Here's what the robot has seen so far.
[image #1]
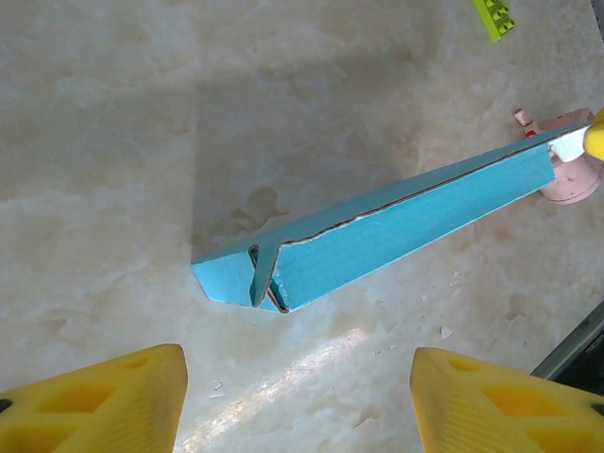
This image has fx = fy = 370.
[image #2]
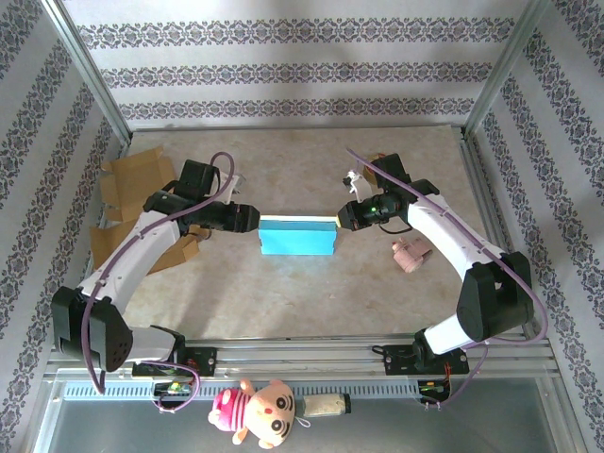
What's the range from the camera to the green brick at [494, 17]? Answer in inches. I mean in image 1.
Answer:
The distance from the camera to the green brick at [494, 17] is 15.9 inches.
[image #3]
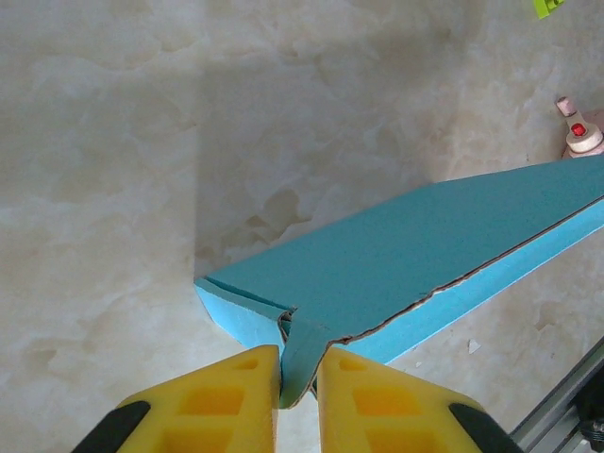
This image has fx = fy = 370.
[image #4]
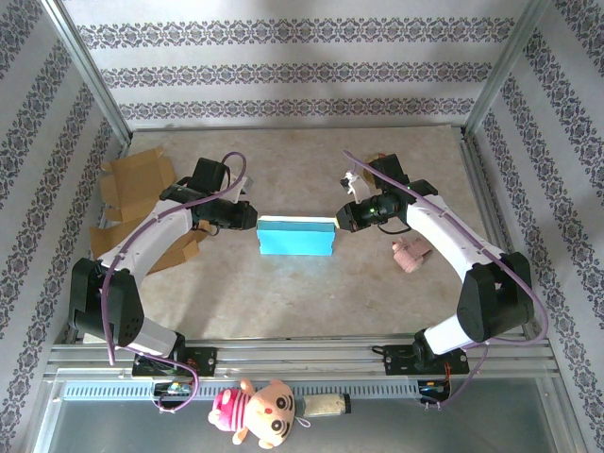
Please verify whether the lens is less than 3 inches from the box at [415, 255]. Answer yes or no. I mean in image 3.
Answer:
No.
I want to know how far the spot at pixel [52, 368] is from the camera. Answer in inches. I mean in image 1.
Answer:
The distance between the lens and the spot at pixel [52, 368] is 8.5 inches.
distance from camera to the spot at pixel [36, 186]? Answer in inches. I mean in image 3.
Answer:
Measured from the camera, the spot at pixel [36, 186] is 7.3 inches away.
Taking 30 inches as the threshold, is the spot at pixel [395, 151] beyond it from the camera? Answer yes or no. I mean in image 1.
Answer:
No.
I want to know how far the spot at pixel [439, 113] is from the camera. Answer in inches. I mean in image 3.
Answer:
The depth of the spot at pixel [439, 113] is 12.1 inches.
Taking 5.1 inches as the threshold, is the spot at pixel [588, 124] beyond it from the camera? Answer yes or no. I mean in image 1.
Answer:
Yes.
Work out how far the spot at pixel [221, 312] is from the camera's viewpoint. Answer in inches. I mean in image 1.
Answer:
The distance between the lens and the spot at pixel [221, 312] is 10.3 inches.
